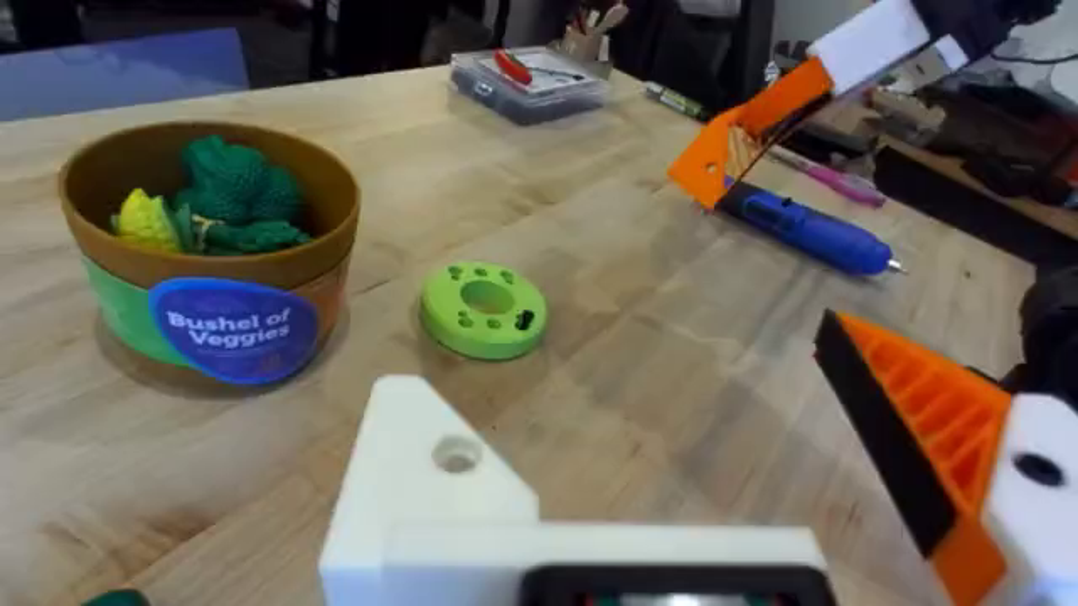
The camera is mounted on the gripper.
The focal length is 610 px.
What width must the gripper clear to close on the lime-green disc in centimeters? Format: JSON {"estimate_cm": 8.6}
distance from camera to the screwdriver in centimeters? Format: JSON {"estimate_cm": 63.5}
Depth to the bucket, please. Report lengths in centimeters. Format: JSON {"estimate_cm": 28.9}
